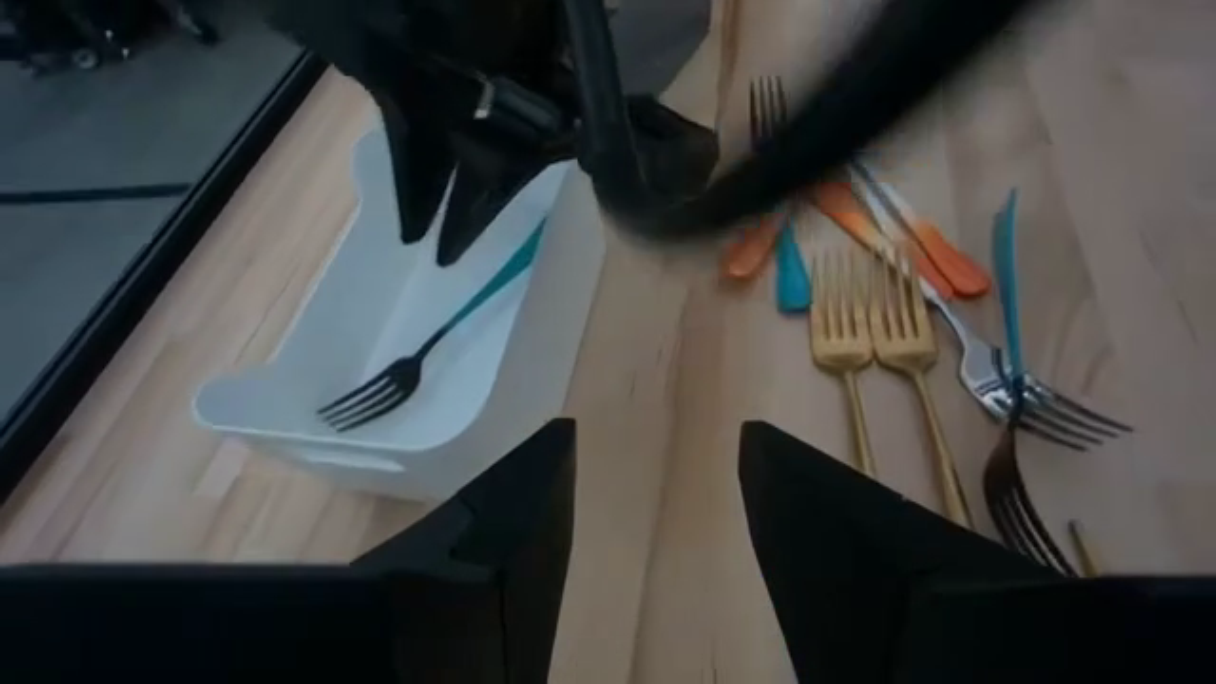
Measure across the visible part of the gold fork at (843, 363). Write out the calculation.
Physical size ≈ 2.3 cm
Opposite edges: (820, 365), (871, 362)
Apparent size = sqrt((871 - 820)^2 + (365 - 362)^2) = 51 px
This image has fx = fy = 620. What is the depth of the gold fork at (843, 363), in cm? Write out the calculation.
Distance from the camera = focal length * physical size / apparent size = 620 * 2.3 / 51 = 28.0 cm
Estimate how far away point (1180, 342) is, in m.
0.255
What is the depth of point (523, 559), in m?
0.066
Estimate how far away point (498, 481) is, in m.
0.079
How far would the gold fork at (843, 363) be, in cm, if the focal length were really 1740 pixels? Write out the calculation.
Distance from the camera = focal length * physical size / apparent size = 1740 * 2.3 / 51 = 78.5 cm
